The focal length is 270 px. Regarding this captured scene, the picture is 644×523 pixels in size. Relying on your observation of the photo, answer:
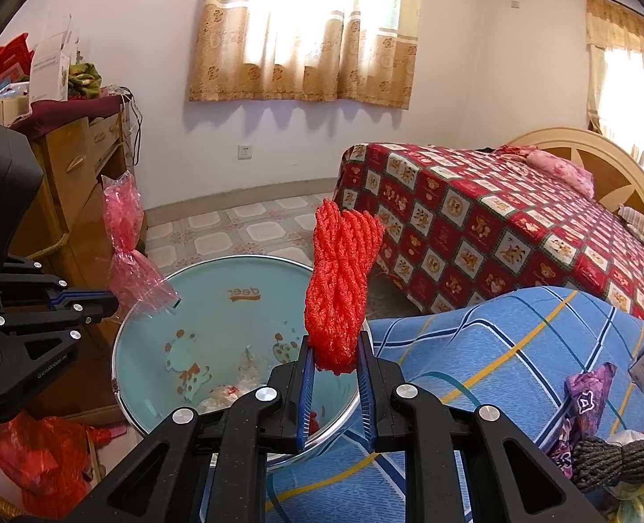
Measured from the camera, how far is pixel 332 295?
4.87 inches

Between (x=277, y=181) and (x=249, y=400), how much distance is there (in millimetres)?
1820

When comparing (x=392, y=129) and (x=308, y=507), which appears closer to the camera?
(x=308, y=507)

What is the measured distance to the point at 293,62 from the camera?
1.25 m

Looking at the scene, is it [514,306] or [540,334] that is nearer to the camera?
[540,334]

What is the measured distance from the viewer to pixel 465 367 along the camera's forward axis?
180 millimetres

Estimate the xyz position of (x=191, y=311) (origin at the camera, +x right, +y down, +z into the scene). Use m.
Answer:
(-0.150, 0.056, 0.285)

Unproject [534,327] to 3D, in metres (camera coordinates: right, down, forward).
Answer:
(0.219, 0.066, 0.213)

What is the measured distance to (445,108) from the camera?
2086 millimetres

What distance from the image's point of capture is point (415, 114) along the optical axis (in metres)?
1.98

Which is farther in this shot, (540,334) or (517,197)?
(517,197)

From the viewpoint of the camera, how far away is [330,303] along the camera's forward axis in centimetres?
11.9

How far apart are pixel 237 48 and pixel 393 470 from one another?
1.63m

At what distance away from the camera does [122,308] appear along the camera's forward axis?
0.17 metres

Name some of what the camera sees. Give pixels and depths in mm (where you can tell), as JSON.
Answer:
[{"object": "purple wrapper", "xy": [588, 400]}, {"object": "red bag", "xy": [38, 462]}, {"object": "red foam net sleeve", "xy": [340, 284]}, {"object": "dark net sleeve", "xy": [623, 462]}, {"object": "blue plaid blanket", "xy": [490, 351], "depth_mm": 191}, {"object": "red patterned cover", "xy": [490, 222], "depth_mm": 572}]

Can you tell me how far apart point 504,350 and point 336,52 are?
172.6 centimetres

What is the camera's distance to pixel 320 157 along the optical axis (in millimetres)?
1822

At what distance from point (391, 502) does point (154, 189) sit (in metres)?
1.71
